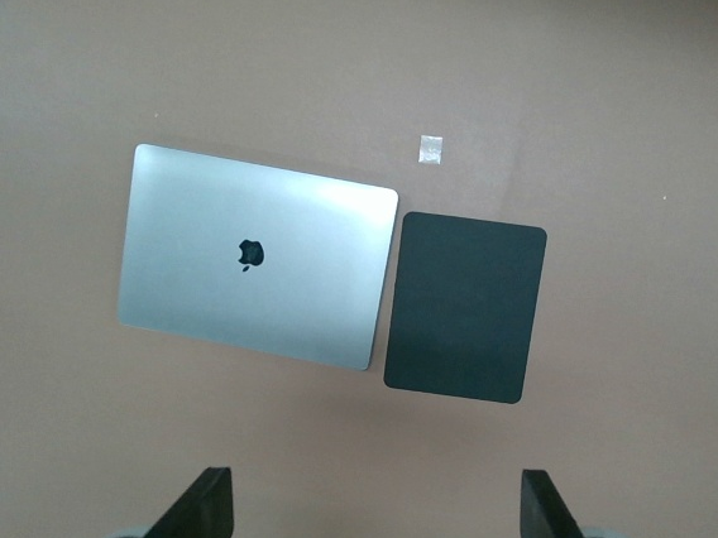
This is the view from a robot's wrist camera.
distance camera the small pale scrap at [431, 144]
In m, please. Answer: 0.545 m
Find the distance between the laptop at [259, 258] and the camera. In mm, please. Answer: 560 mm
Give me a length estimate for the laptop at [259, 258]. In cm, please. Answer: 30.8 cm
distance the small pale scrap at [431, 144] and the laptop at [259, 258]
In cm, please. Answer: 23.3 cm
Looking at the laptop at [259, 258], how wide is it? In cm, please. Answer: 20.9 cm
